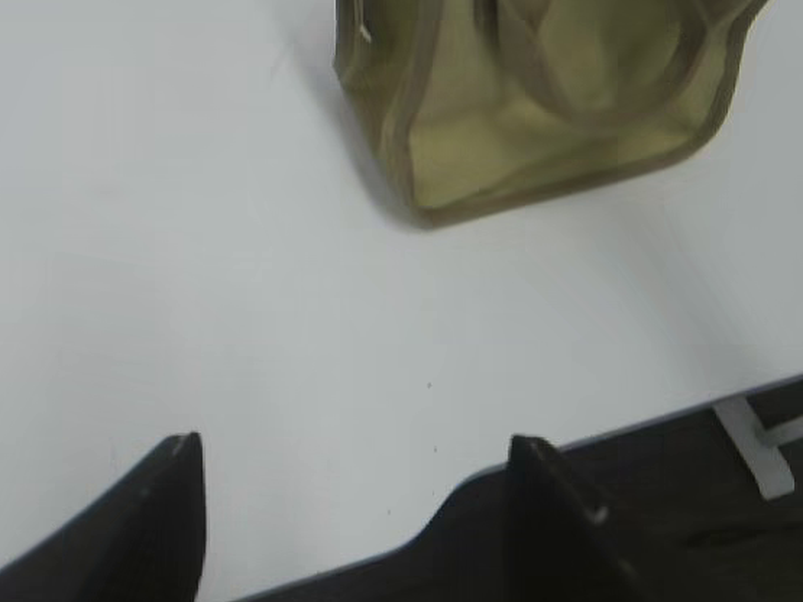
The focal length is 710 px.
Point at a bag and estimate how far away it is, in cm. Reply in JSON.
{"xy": [557, 104], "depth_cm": 39.9}
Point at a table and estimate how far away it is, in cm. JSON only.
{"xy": [362, 481], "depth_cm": 36.9}
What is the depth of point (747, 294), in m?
0.44
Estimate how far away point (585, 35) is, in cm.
39.0
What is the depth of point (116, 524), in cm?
8.7
